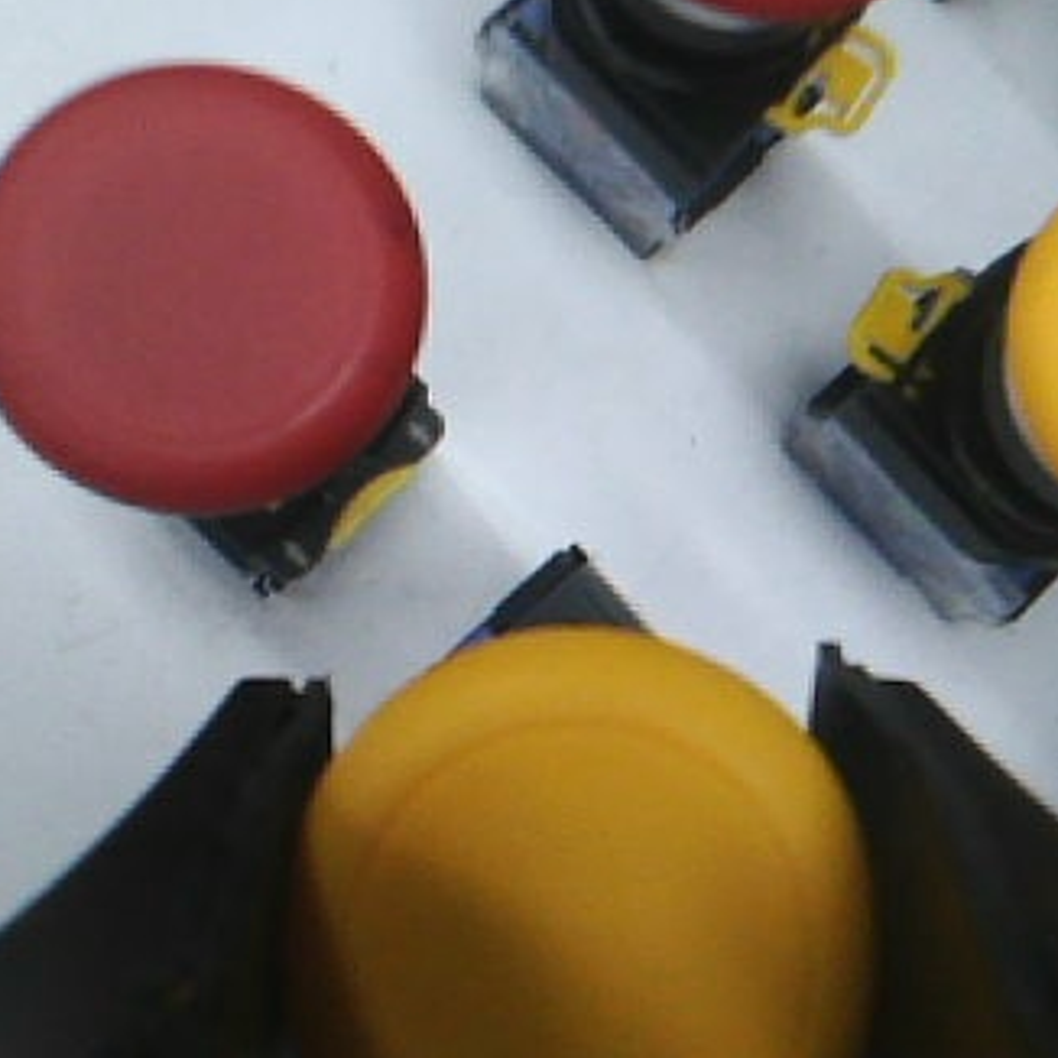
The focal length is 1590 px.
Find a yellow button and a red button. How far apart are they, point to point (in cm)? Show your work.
Yellow button: pixel (579, 946), depth ≈ 10.1 cm
Red button: pixel (196, 258), depth ≈ 13.2 cm
Offset in the image plane ≈ 5.6 cm
Depth offset = 13.2 − 10.1 = 3.1 cm
Total distance = √(offset in the image plane² + depth offset²) = √(5.6² + 3.1²) = 6.4 cm
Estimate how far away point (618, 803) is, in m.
0.103
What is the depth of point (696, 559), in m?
0.211
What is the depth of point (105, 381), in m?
0.130
